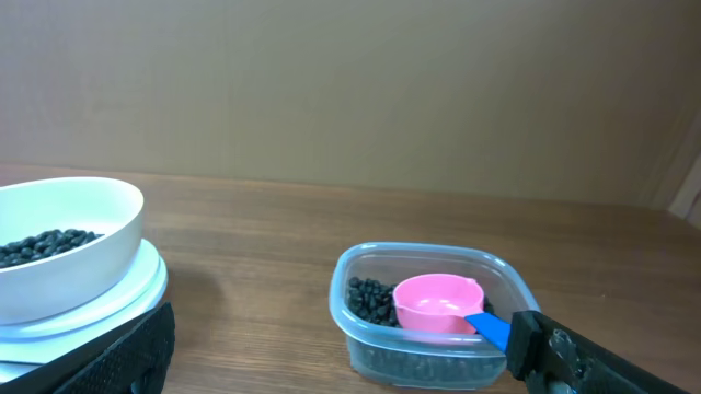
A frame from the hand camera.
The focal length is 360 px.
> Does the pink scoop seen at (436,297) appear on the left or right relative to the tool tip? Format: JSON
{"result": "right"}
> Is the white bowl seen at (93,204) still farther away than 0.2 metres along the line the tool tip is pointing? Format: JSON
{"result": true}
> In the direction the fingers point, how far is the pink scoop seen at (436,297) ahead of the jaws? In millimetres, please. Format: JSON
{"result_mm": 187}
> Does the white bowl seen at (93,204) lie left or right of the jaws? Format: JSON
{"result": "left"}
